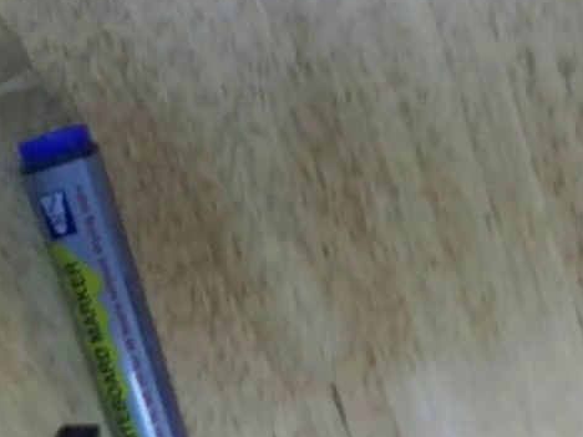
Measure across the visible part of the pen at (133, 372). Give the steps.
Actual size ≈ 1.7 cm
Edge pixels: (96, 385), (165, 362)
Apparent size = √((165 - 96)² + (385 - 362)²) = 73 px
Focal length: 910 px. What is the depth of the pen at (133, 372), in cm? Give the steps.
Depth = focal length · actual size / apparent size = 910 · 1.7 / 73 = 21.2 cm
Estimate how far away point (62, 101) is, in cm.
21.7
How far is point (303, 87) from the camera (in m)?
0.215
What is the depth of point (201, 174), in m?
0.221
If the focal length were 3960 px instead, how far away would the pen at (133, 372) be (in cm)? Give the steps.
Depth = focal length · actual size / apparent size = 3960 · 1.7 / 73 = 92.2 cm
